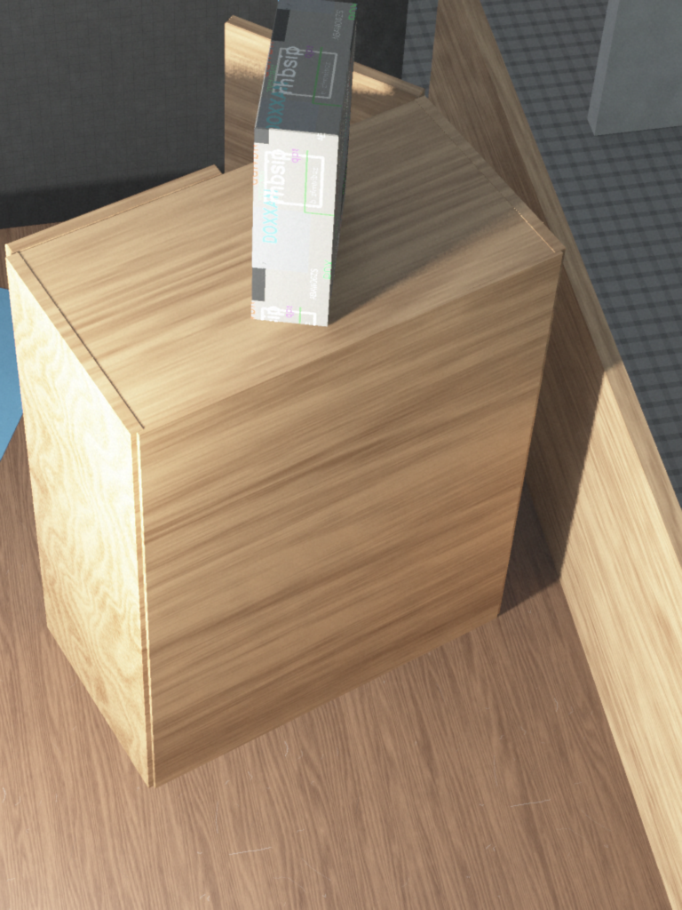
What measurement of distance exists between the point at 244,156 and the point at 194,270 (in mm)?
345

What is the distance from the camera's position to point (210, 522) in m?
1.757

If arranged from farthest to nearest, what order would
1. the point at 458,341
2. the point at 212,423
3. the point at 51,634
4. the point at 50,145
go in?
1. the point at 50,145
2. the point at 51,634
3. the point at 458,341
4. the point at 212,423

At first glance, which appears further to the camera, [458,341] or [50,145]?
[50,145]

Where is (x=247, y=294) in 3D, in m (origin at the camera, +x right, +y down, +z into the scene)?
(-0.077, -0.131, 1.716)

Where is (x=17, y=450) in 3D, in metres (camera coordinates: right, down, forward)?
(-0.354, -0.005, 2.292)

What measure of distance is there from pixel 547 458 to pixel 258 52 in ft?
1.779

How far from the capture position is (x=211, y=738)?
79.78 inches

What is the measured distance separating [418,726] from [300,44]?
77.4cm

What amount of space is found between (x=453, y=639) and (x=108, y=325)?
0.635 meters

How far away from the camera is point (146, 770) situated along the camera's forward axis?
2.012 m

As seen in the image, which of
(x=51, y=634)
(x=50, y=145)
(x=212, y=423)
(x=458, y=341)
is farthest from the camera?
(x=50, y=145)

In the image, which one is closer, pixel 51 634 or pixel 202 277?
pixel 202 277

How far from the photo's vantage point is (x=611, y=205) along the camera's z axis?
362.5cm

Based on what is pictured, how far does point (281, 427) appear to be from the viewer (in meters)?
1.716

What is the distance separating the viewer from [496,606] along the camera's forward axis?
2.163 m

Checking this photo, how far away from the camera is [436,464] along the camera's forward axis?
6.212 ft

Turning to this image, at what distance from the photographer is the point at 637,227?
3595 mm

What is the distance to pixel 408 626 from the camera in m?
2.087

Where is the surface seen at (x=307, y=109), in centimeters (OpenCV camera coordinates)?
(-2.5, -25.6, 155.2)

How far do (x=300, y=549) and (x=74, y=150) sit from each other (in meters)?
1.002

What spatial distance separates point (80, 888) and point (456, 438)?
55.3 centimetres
